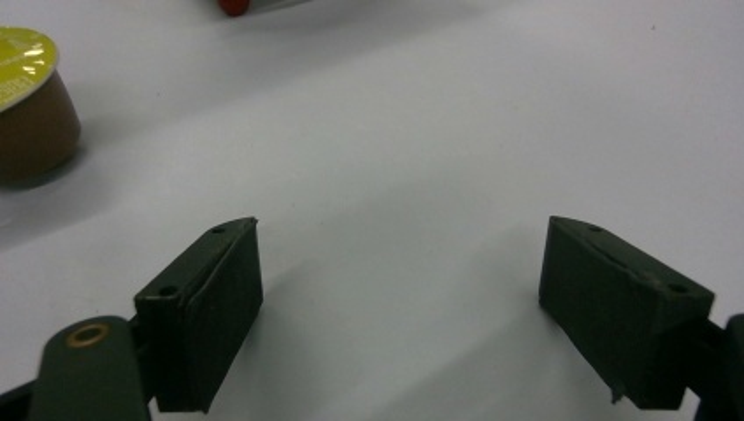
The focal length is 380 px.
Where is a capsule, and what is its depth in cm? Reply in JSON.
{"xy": [25, 106], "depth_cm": 10.4}
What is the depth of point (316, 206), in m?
0.122
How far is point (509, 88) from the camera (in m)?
0.159
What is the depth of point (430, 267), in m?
0.109
